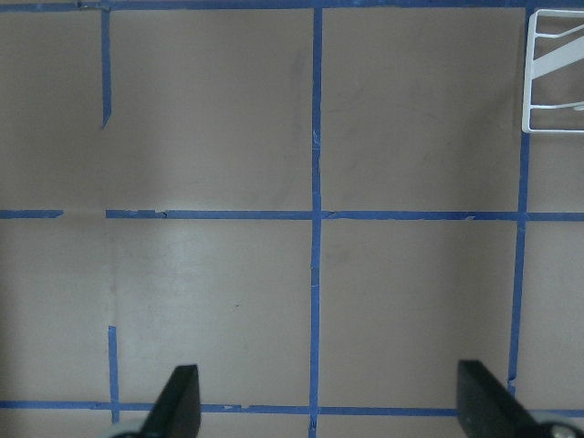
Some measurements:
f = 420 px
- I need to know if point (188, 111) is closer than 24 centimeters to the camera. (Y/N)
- N
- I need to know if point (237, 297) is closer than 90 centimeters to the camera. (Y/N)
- Y
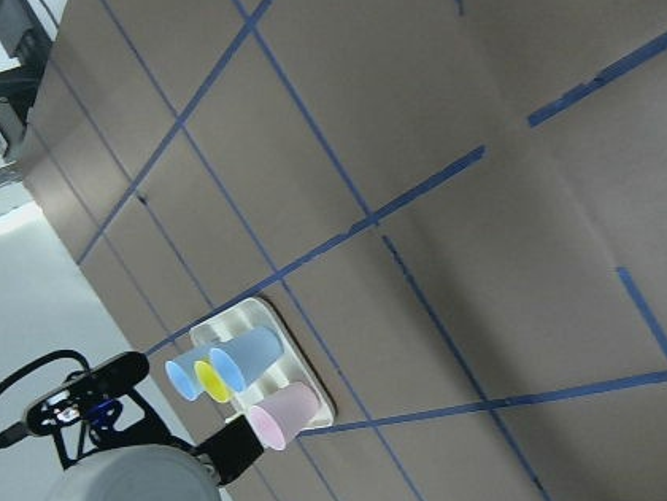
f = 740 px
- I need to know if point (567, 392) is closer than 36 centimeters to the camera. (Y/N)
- N
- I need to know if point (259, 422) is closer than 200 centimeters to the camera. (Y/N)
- Y
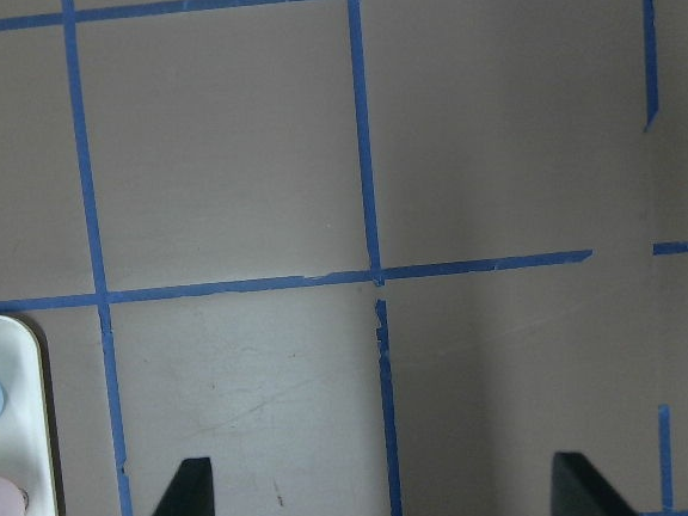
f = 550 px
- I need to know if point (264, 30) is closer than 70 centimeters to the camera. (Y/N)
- Y
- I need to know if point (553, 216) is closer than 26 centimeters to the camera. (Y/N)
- N
